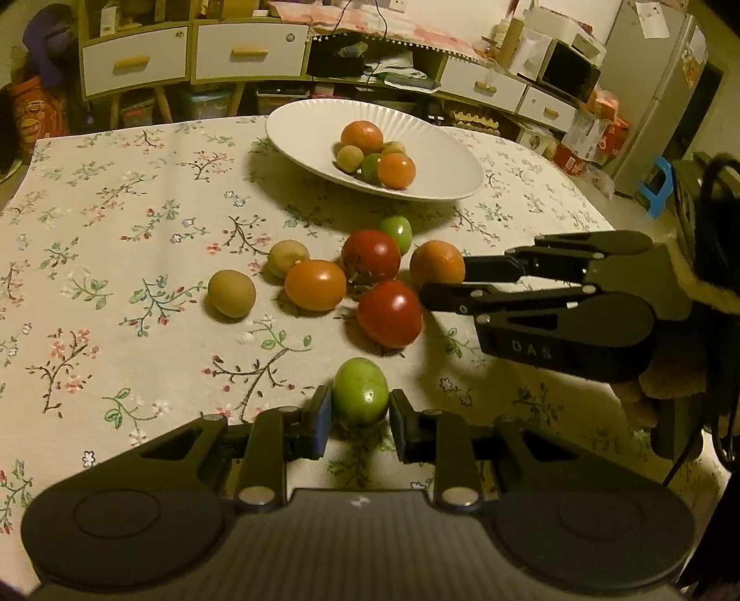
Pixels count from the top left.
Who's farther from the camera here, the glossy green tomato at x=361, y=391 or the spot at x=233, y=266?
The spot at x=233, y=266
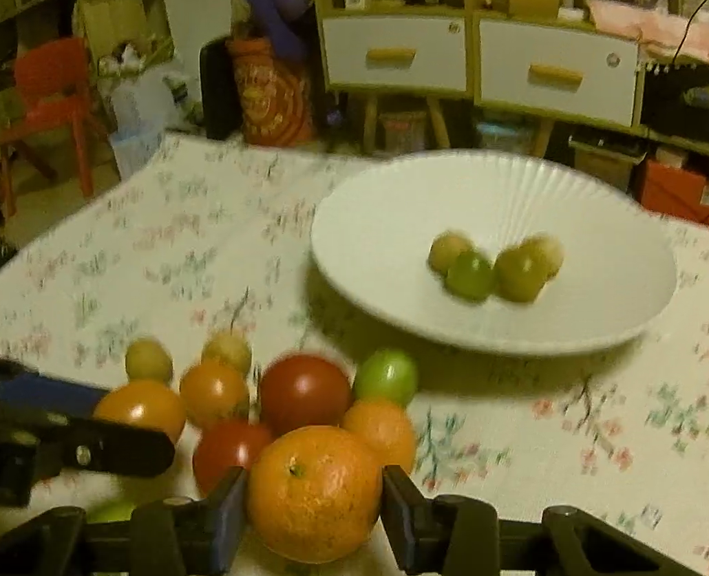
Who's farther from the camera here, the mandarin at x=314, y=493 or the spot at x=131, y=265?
The spot at x=131, y=265
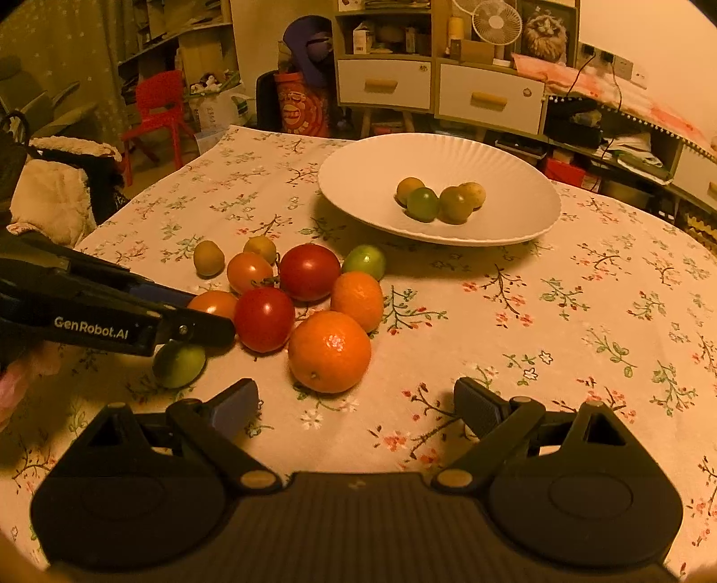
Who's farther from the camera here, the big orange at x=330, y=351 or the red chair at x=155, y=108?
The red chair
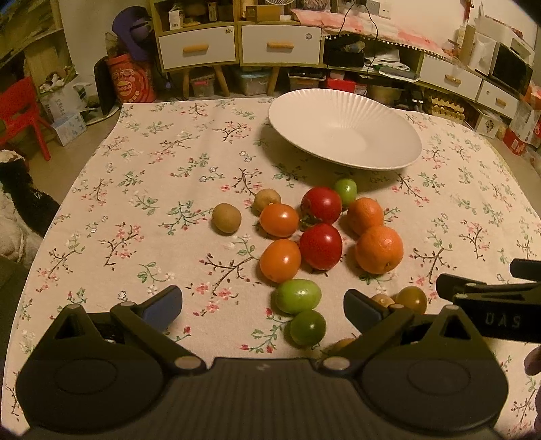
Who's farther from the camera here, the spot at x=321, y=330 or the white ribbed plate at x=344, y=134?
The white ribbed plate at x=344, y=134
